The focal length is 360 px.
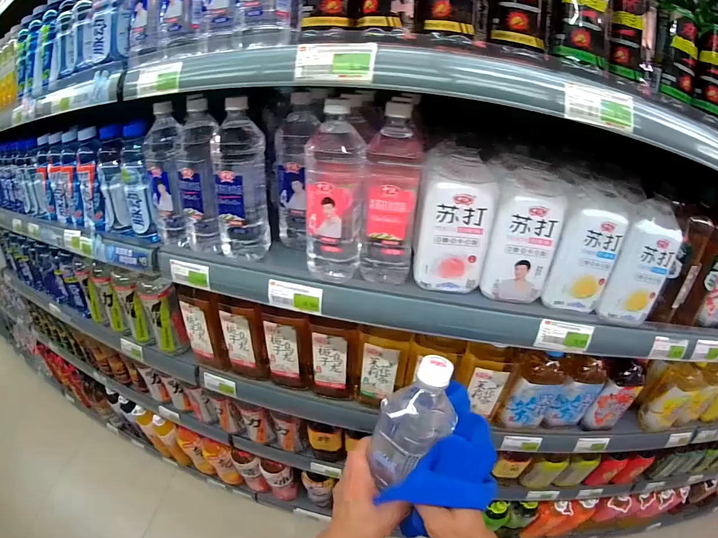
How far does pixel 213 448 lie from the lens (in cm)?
94.6

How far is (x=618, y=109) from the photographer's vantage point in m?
0.260

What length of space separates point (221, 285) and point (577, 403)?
64.2 cm

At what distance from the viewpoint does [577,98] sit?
0.268m

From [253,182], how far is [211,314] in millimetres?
275

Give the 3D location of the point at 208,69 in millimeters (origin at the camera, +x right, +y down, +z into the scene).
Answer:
(-177, -225, 339)

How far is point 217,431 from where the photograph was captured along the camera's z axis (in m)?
0.884

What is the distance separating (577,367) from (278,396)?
56.7 centimetres

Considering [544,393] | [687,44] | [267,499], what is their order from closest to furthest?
1. [687,44]
2. [544,393]
3. [267,499]

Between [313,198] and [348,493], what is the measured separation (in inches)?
13.29

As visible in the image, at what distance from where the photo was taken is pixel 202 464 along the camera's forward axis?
1.011 metres

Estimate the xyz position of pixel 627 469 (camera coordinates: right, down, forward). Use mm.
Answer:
(701, 549, 639)

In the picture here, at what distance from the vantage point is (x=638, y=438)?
532mm

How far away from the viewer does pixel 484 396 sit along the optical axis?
543 millimetres

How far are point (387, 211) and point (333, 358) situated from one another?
0.291 m

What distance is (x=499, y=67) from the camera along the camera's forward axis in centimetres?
28.7

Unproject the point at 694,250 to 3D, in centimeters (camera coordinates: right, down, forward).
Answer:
(45.8, -2.2, 32.8)

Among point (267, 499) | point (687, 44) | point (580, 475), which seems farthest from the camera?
point (267, 499)

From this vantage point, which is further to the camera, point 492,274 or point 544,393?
point 544,393

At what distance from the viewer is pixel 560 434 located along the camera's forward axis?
22.03 inches

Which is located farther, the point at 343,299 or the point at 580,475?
the point at 580,475

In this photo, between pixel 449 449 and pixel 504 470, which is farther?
pixel 504 470

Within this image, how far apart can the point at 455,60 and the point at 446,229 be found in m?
0.198
